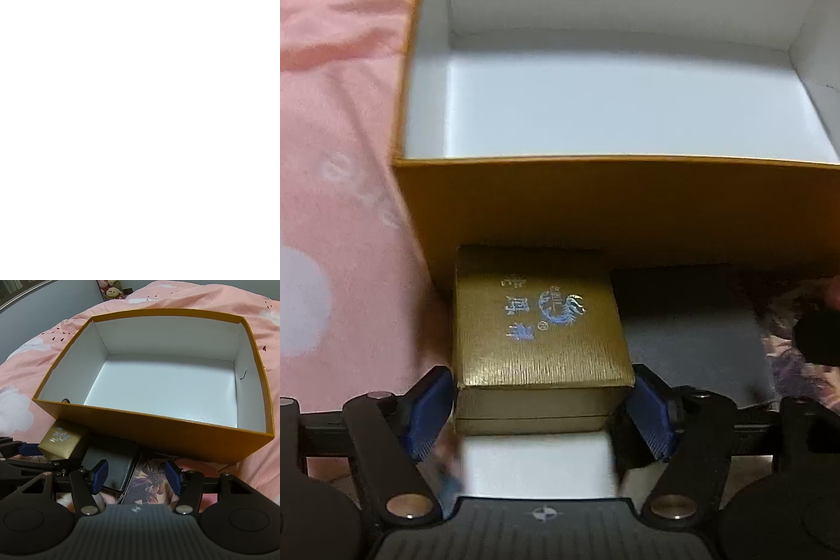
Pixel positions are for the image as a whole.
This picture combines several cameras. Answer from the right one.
[request] How long would a straight line from the small gold box at pixel 539,330 to the big orange box at pixel 662,221 be?
[reply] approx. 0.063 meters
[request] Please determine how far apart the dark grey case at pixel 693,336 and the spot at 323,238 are.
[reply] approx. 0.155 meters
[request] Could you estimate how far the white slab at pixel 539,465 is from the camera?
[reply] approx. 0.160 meters
[request] Estimate the camera's range to the spot at 323,238.
[reply] approx. 0.152 meters
[request] Which is at a greater distance from the camera, the spot at 822,158 or the small gold box at pixel 539,330?
[reply] the spot at 822,158
